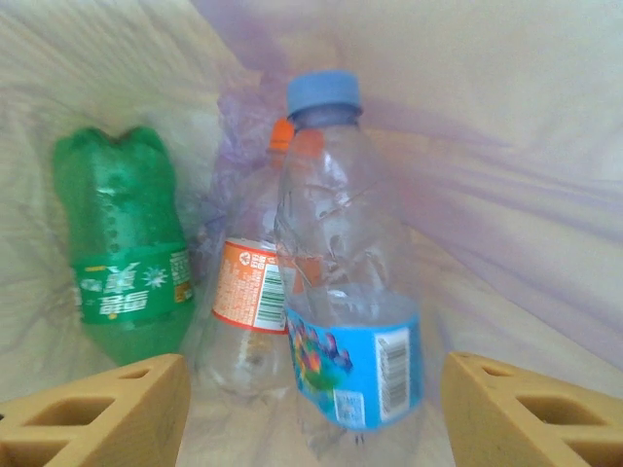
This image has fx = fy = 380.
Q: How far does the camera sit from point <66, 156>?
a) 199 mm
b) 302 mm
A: a
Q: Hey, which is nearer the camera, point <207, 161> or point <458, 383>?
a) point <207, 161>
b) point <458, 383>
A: b
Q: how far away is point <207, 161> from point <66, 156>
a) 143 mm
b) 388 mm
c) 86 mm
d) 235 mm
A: c
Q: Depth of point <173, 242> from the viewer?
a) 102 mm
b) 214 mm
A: b
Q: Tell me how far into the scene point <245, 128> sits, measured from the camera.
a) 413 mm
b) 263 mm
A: b
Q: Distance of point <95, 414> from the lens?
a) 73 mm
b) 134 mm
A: a
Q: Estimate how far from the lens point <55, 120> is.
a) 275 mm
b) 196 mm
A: b
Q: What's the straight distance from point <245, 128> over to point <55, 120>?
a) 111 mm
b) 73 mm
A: a
